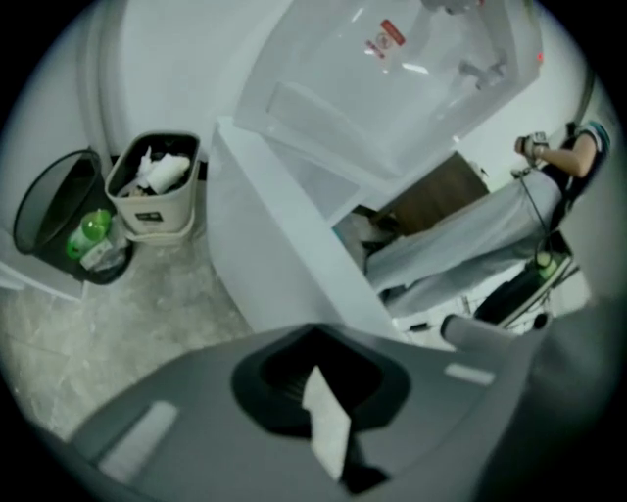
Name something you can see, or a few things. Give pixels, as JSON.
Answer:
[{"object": "door", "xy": [285, 246]}, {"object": "beige bin", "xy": [152, 187]}]

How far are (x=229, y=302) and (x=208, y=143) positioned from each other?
504 mm

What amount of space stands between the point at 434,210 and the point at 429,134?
0.718 metres

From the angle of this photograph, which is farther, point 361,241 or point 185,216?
point 361,241

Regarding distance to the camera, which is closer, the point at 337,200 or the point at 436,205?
the point at 337,200

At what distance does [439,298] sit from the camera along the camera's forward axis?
1.900 ft

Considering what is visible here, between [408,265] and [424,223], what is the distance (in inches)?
14.68

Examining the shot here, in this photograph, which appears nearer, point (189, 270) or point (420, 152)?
point (420, 152)

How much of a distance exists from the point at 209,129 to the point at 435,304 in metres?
1.156

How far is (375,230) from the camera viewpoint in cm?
105.8

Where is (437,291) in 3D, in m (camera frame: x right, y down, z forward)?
(0.587, 0.199, 0.578)

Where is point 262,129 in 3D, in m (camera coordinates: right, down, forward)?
(-0.054, -0.123, 0.122)

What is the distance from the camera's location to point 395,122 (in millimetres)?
155

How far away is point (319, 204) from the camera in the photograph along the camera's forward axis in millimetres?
390

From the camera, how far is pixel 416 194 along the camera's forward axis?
0.763 m

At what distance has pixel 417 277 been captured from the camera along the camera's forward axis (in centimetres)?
57.0

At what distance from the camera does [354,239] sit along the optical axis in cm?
83.3

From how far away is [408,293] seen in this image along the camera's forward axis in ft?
2.169
